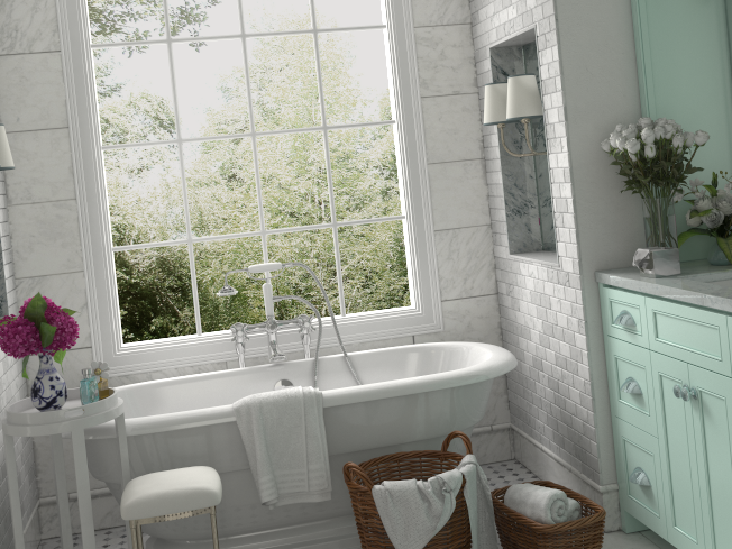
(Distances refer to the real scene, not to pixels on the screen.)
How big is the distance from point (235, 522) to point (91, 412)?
0.92m

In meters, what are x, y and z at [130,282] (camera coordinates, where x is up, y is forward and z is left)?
(-0.07, 10.14, 2.36)

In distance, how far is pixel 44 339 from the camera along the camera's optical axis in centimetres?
385

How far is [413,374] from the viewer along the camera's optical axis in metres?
5.13

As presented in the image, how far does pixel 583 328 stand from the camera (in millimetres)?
4345

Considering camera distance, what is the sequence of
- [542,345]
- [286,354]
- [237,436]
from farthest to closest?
1. [286,354]
2. [542,345]
3. [237,436]

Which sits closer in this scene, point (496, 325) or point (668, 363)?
point (668, 363)

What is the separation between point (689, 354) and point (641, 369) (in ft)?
1.47

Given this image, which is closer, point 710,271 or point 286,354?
point 710,271

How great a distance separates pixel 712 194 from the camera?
4068 millimetres

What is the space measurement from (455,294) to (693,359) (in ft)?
6.68

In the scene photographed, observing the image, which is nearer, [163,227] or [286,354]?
[286,354]

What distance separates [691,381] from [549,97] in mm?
1450

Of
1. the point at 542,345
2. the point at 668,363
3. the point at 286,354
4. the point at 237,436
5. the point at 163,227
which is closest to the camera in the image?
the point at 668,363

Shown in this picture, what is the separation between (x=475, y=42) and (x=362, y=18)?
5.24m

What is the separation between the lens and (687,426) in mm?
3673

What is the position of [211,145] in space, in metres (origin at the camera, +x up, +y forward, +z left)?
(1.32, 10.17, 1.58)

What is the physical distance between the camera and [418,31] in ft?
17.4

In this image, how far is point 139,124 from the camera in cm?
1002

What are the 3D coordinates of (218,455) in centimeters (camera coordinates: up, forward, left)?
(-75, 427, 61)

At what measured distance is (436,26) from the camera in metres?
5.32

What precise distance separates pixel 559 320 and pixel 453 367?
68 cm

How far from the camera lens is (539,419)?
509 cm
